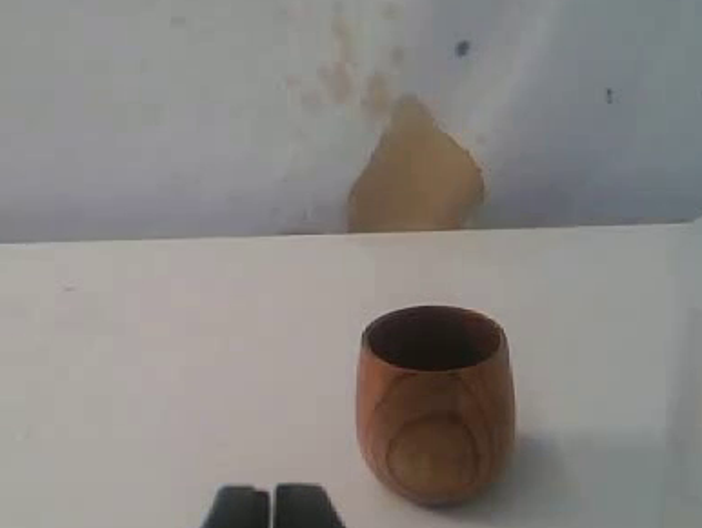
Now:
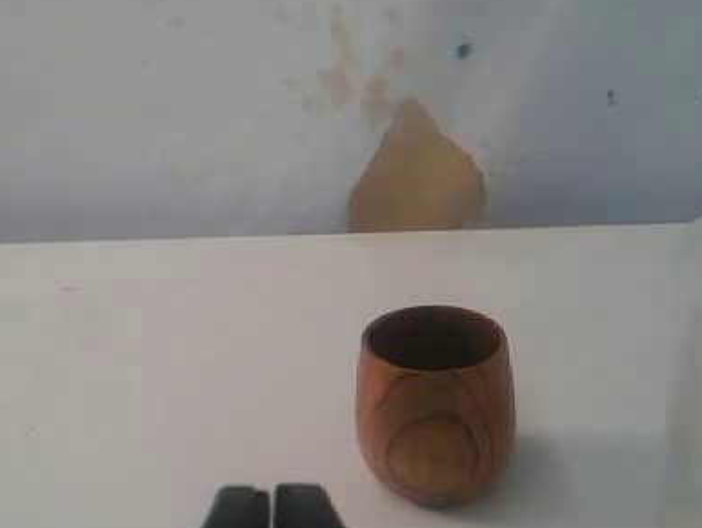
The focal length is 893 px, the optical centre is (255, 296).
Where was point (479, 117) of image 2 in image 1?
[478, 116]
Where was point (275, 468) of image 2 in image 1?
[275, 469]
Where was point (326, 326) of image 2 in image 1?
[325, 326]
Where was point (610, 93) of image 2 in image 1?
[609, 92]
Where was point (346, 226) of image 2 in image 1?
[346, 225]
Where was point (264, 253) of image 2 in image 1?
[263, 253]
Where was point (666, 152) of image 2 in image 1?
[665, 150]
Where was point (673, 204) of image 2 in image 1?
[673, 203]
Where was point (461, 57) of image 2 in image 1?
[459, 55]
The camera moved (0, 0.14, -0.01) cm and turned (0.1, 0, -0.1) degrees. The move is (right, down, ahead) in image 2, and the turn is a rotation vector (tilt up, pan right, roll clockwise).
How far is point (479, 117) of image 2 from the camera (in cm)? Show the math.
In image 1: (478, 116)
Lens distortion: small
With the camera's turn undone = (478, 116) rotated by (-0.1, 0, 0.1) degrees = (478, 118)
Shift in x = 478 - 479 = -1 px, too small to triangulate
Depth ~ 76.1 cm
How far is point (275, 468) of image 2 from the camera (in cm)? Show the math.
In image 1: (275, 469)
Lens distortion: small
With the camera's turn undone = (275, 469) rotated by (-0.1, 0, 0.1) degrees = (275, 471)
Shift in y = 471 - 468 = 3 px, too small to triangulate
Depth ~ 46.9 cm
